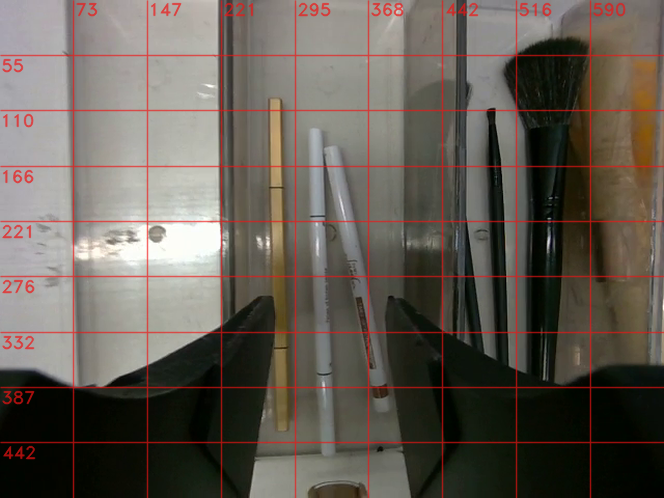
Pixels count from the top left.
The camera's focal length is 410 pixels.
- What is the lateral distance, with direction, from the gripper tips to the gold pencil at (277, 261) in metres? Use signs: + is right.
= -0.024
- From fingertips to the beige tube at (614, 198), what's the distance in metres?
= 0.136
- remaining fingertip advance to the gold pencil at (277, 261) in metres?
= 0.040
